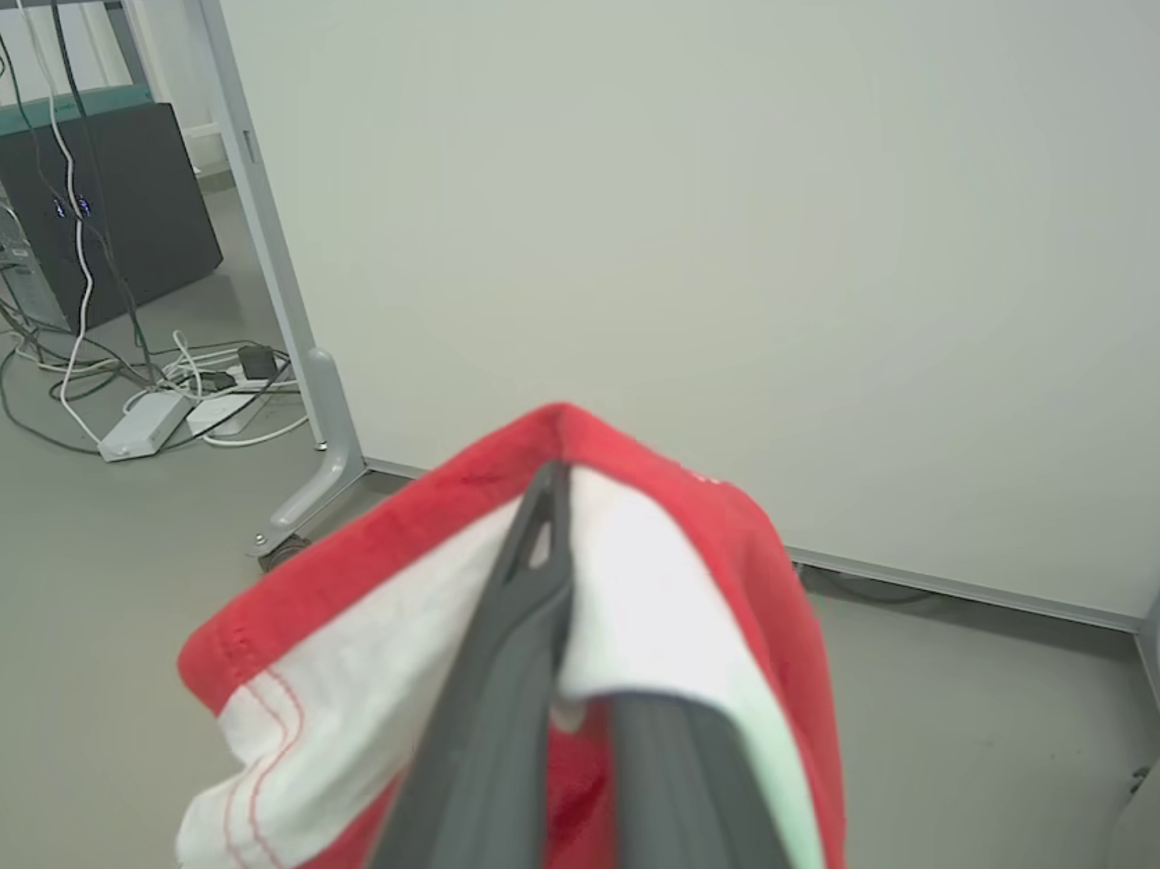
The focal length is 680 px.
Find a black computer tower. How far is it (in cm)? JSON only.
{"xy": [138, 196], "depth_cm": 175.7}
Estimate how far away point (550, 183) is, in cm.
63.0
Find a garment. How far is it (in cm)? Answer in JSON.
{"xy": [317, 661], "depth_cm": 10.2}
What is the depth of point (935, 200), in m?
0.514
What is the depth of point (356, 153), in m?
0.695
